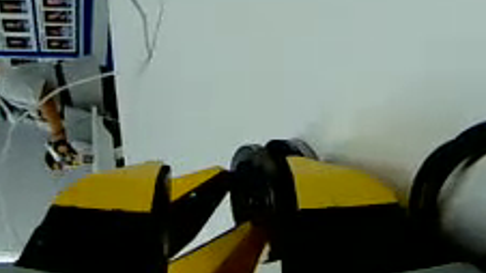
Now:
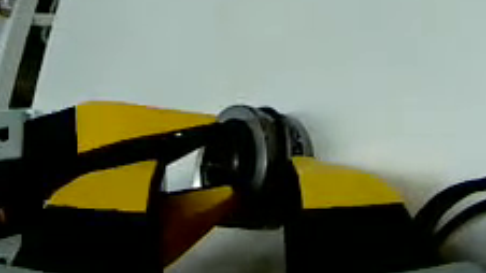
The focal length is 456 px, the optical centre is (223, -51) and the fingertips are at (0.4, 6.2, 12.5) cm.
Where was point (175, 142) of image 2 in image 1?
[202, 198]
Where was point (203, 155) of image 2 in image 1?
[230, 203]
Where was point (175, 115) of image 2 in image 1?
[199, 175]
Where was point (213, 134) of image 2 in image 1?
[229, 181]
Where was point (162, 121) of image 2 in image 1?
[187, 183]
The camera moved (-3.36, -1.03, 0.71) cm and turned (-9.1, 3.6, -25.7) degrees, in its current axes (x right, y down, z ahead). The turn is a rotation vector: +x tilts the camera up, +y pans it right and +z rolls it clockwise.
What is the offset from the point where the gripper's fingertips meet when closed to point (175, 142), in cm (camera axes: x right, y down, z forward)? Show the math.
In image 1: (202, 198)
Lens distortion: too large to triangulate
Depth by eye ≈ 13.5 cm
Right of the camera ≈ -1.5 cm
Down from the camera ≈ 6.1 cm
Offset = (right, down, depth) − fingertips = (-1.5, 6.1, 13.5) − (0.4, 6.2, 12.5) = (-1.9, -0.1, 1.0) cm
Between the fingers? maybe
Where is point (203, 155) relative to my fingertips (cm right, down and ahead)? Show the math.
In image 1: (230, 203)
Lens distortion: too large to triangulate
Depth by eye ≈ 14.0 cm
Right of the camera ≈ -0.7 cm
Down from the camera ≈ 6.8 cm
Offset = (right, down, depth) − fingertips = (-0.7, 6.8, 14.0) − (0.4, 6.2, 12.5) = (-1.1, 0.6, 1.5) cm
Between the fingers? maybe
